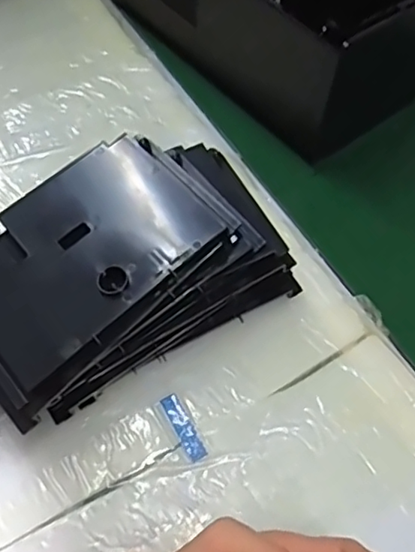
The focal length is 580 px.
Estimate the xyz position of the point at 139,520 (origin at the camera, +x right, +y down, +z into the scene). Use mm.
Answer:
(-43, 156, 387)

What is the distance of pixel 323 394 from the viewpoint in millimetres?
429

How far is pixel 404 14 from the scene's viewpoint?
1.591ft

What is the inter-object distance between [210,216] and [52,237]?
0.11 m

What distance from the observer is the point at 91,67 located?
0.60 m

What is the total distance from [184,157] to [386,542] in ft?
1.02

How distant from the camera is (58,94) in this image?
58.7 cm

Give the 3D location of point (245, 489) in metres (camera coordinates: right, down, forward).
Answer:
(0.026, 0.141, 0.396)

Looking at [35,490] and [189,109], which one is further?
[189,109]

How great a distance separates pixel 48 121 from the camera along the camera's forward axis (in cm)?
56.8

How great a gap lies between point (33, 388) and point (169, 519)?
121mm

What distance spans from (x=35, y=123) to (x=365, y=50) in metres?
0.32

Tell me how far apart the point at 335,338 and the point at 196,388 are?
0.12 m

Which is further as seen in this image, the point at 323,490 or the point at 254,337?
the point at 254,337

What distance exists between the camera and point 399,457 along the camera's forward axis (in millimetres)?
404

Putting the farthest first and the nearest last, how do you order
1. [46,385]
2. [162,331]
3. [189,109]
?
1. [189,109]
2. [162,331]
3. [46,385]

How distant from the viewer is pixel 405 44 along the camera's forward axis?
0.52 m

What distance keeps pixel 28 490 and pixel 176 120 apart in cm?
35.5

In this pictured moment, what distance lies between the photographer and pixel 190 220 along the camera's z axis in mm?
403

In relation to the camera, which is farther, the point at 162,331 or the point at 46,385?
the point at 162,331

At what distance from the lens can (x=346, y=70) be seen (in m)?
0.48

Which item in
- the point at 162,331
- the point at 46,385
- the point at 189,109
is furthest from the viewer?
the point at 189,109

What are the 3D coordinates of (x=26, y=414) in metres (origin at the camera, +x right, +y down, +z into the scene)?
(-0.112, 0.085, 0.376)
